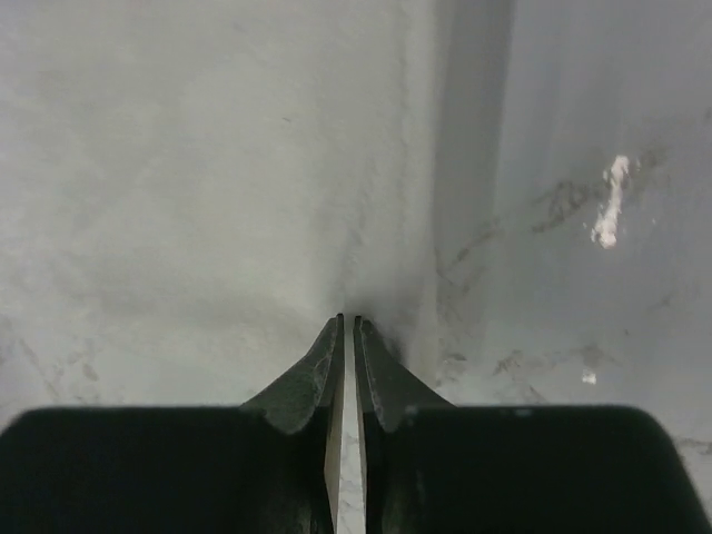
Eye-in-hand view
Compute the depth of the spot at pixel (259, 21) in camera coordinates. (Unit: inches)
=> 6.1
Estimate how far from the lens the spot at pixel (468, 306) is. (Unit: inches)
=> 6.3
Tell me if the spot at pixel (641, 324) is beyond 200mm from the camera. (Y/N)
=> N
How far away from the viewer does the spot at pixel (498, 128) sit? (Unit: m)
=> 0.134
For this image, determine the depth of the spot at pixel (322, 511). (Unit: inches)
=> 2.7
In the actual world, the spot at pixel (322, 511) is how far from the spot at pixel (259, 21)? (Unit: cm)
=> 15.5
